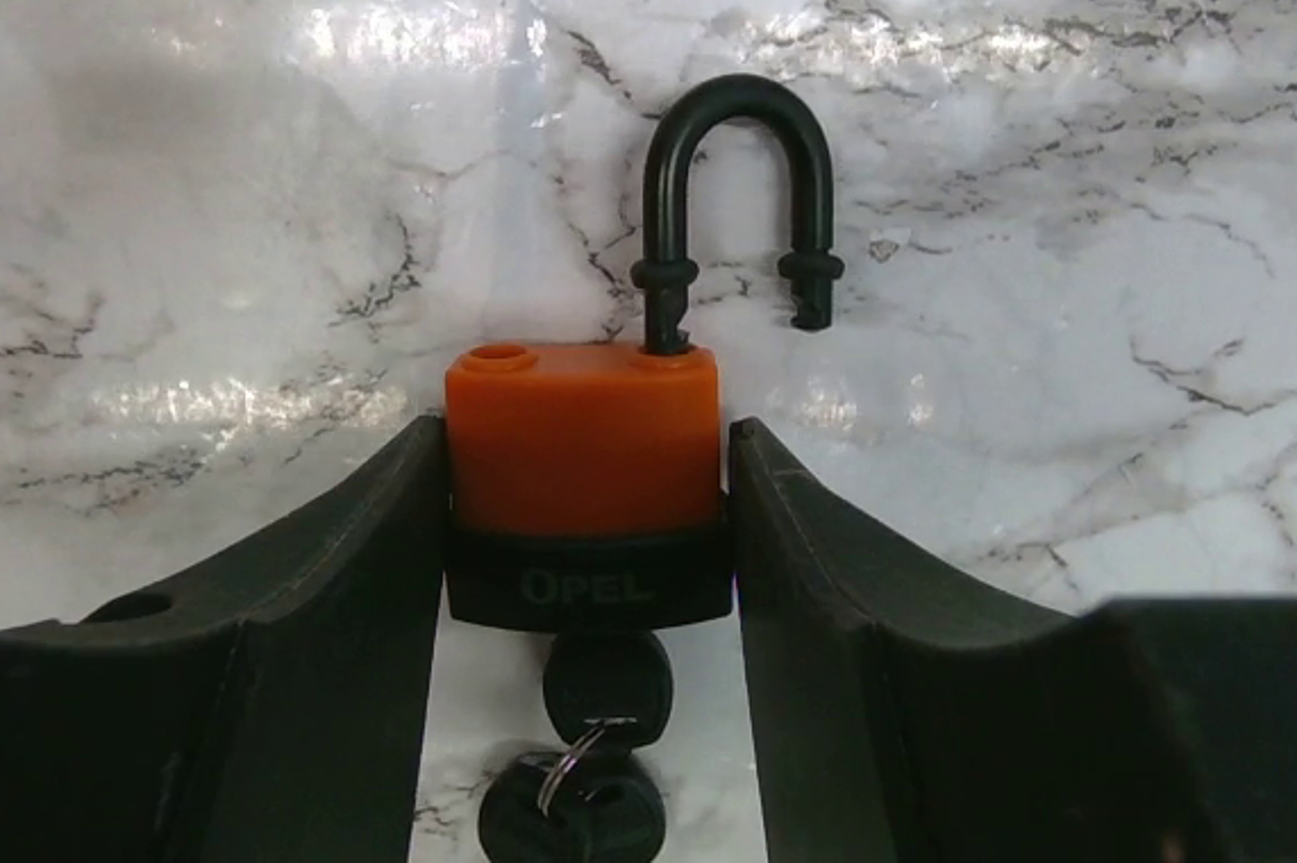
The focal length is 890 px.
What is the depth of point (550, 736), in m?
0.17
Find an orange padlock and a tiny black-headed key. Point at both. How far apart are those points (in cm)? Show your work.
Orange padlock: at (591, 528), depth ≈ 13.4 cm
Tiny black-headed key: at (603, 675), depth ≈ 14.8 cm
Gap across the image ≈ 2.8 cm
Depth gap = 14.8 - 13.4 = 1.4 cm
Straight-line distance = √(gap across the image² + depth gap²) = √(2.8² + 1.4²) = 3.1 cm
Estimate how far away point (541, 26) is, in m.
0.14
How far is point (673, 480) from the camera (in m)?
0.13
